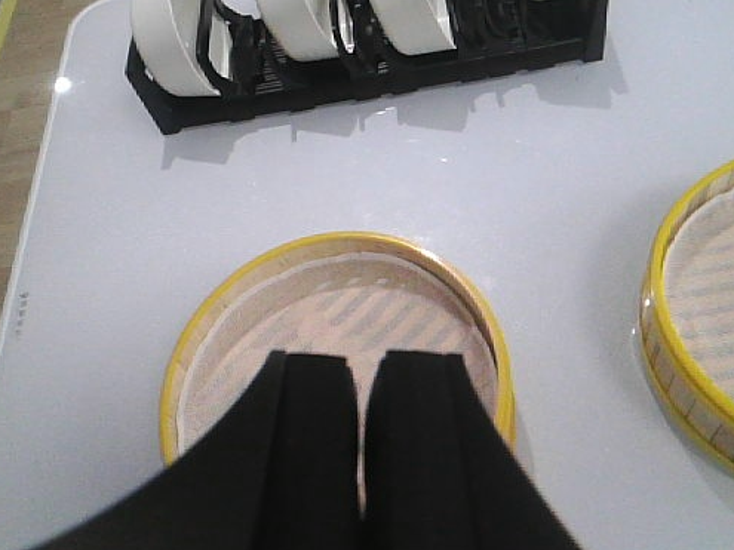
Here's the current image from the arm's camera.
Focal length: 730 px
### Could you estimate how far the spot at pixel [190, 309] is from the camera?
It's roughly 577 mm from the lens.

### Could you estimate how far the spot at pixel [630, 335] is from the camera?
It's roughly 495 mm from the lens.

### Could you estimate how far the spot at pixel [328, 89] is from the camera?
It's roughly 645 mm from the lens.

### Could you estimate how far the spot at pixel [617, 430] is from the camera?
It's roughly 466 mm from the lens.

### Could you estimate how far the spot at pixel [383, 73] is from the camera?
It's roughly 634 mm from the lens.

### Could you estimate how far the spot at pixel [278, 497] is from the camera?
It's roughly 81 mm from the lens.

### Along the viewing direction, how far away is the spot at pixel [570, 285]?
Approximately 524 mm.

### Can you estimate how far the spot at pixel [328, 89] is from the spot at pixel [570, 285]?
Roughly 278 mm in a straight line.

